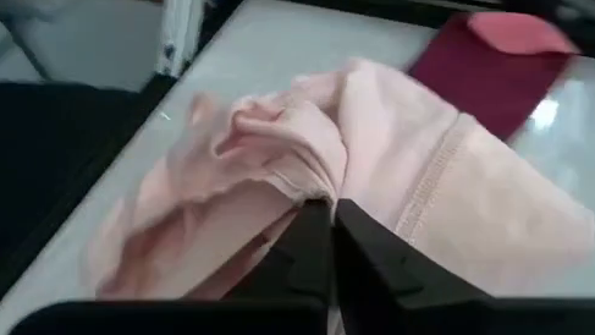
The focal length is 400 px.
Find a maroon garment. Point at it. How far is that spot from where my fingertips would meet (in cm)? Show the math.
Where the fingertips would meet: pixel (327, 221), depth: about 10.9 cm
Maroon garment: pixel (492, 82), depth: about 23.6 cm
Ahead = object depth - fingertip depth = 23.6 - 10.9 = 12.7 cm
Right of the fingertips: about 11.1 cm
Down from the fingertips: about -6.1 cm
Total distance = sqrt(ahead^2 + right^2 + down^2) = sqrt(12.7^2 + 11.1^2 + (-6.1)^2) = 17.9 cm
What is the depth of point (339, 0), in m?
0.30
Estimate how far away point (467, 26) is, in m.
0.26
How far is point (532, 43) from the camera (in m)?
0.24
